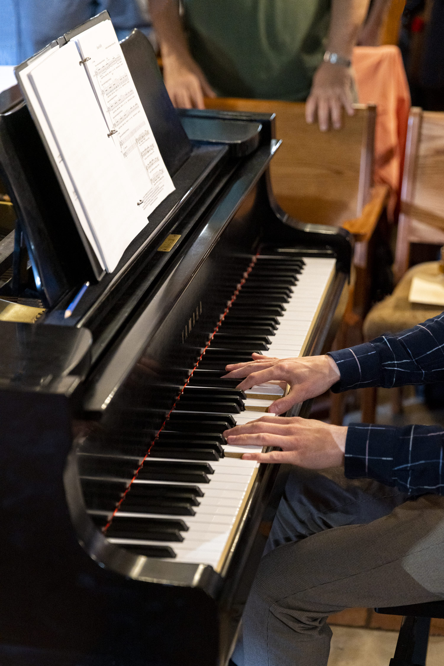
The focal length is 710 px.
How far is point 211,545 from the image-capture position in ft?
3.45

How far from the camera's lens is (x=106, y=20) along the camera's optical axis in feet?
4.57

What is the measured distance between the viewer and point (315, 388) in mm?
1444

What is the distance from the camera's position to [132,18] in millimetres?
2783

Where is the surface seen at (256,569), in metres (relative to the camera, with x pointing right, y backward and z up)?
(0.06, -1.18, -0.39)

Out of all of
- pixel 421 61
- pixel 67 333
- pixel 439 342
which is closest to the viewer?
pixel 67 333

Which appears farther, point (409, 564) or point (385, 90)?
point (385, 90)

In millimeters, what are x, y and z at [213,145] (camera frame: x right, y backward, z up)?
(-23, -1860, 492)

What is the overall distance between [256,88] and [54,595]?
218 cm

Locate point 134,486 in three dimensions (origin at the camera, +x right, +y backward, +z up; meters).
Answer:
(-0.14, -1.16, -0.25)

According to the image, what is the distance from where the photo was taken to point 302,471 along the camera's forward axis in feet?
4.84

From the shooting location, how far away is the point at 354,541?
129 cm

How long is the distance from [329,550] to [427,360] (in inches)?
18.2

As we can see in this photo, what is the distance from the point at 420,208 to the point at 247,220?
1092 mm

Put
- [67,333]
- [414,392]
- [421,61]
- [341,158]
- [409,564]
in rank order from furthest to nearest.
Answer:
[421,61]
[414,392]
[341,158]
[409,564]
[67,333]

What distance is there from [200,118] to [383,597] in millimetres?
1358

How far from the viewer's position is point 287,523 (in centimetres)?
145

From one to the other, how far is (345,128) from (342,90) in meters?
0.13

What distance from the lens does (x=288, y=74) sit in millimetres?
2666

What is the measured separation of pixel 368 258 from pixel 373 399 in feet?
2.12

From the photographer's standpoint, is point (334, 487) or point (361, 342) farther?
point (361, 342)

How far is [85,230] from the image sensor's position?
1.17 metres
